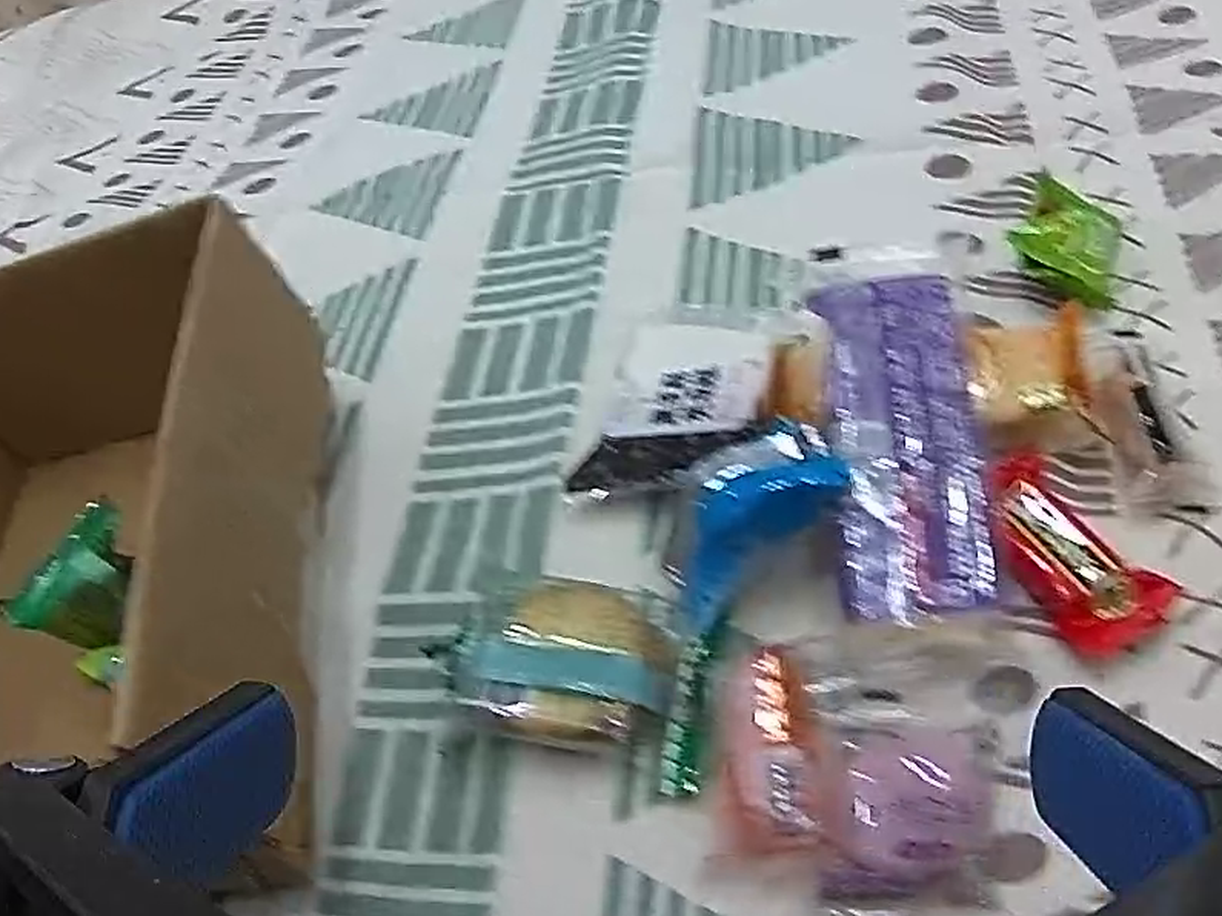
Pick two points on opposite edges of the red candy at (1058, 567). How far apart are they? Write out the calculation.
True span ≈ 2.6 cm
Endpoints: (1028, 599), (1094, 530)
Span in the image = √((1094 − 1028)² + (599 − 530)²) = 95 px
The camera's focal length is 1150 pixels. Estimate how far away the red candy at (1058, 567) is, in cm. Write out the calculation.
Depth = focal length × true span / span in the image = 1150 × 2.6 / 95 = 31.5 cm
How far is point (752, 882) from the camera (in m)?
0.274
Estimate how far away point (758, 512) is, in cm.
30.0
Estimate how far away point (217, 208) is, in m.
0.336
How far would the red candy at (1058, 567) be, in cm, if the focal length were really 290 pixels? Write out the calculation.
Depth = focal length × true span / span in the image = 290 × 2.6 / 95 = 7.9 cm
